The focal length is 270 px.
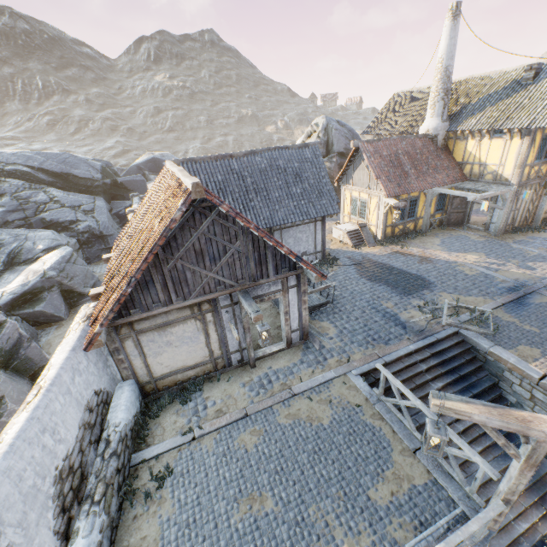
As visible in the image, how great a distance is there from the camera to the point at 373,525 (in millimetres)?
5242

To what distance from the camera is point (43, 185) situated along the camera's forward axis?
1922cm

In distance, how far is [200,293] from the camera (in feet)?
23.7

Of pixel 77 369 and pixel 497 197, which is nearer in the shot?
pixel 77 369

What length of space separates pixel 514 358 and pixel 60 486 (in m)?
11.9

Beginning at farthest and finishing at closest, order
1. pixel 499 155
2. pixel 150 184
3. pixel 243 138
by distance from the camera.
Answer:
pixel 243 138 > pixel 150 184 > pixel 499 155

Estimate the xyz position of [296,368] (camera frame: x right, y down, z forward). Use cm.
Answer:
(73, 307, 881)

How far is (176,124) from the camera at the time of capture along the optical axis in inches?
2542

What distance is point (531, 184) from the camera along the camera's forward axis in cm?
1582

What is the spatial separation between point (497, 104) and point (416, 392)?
56.9ft

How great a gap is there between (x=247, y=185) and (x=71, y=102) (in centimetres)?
8083

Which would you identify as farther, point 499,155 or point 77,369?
point 499,155

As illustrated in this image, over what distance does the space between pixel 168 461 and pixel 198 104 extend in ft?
291

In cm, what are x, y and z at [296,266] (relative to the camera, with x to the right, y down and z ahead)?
(67, -21, 808)

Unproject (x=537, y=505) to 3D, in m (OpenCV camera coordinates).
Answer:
(7.29, 6.41, 7.56)

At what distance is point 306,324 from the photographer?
9.57 metres

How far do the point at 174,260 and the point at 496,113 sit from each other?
19.4m

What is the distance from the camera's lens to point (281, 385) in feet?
27.2

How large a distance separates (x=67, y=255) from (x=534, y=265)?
23.0 metres

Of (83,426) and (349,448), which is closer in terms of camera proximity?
(83,426)

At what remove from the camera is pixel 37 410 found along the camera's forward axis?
4.73m

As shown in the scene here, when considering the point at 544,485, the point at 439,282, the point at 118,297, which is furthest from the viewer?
the point at 439,282

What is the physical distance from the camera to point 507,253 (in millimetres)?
14547
